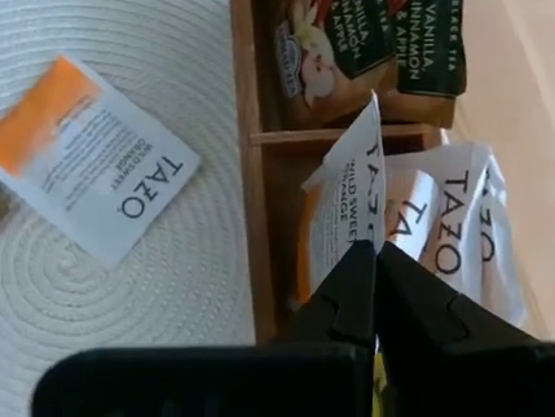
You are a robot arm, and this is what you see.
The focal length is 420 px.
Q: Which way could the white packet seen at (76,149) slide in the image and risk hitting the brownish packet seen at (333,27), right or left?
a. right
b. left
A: a. right
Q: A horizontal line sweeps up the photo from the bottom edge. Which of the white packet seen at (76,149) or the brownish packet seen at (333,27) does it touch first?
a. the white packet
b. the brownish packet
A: a. the white packet
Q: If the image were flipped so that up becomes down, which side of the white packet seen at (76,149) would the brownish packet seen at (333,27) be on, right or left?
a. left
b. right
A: b. right
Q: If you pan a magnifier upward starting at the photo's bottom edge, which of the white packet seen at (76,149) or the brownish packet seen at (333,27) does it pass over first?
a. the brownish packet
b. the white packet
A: b. the white packet
